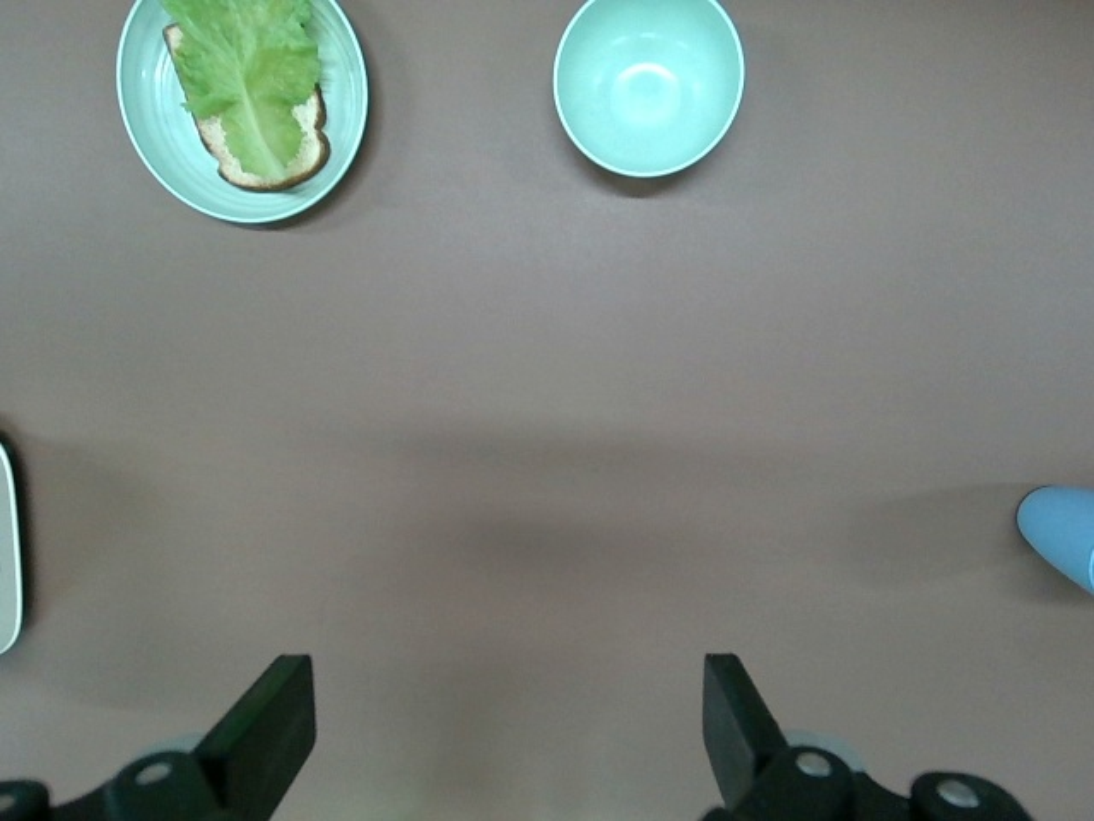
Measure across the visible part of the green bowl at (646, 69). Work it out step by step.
True size ≈ 13.7 cm
Opposite edges: (554, 88), (742, 88)
Apparent size = 742 − 554 = 188 px
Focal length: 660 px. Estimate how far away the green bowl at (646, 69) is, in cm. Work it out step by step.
Depth = focal length × true size ÷ apparent size = 660 × 13.7 ÷ 188 = 48.1 cm
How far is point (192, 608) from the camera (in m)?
0.627
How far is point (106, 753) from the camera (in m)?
0.662
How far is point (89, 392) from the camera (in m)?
0.595
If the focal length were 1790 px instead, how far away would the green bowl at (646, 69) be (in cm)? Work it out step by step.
Depth = focal length × true size ÷ apparent size = 1790 × 13.7 ÷ 188 = 130.4 cm
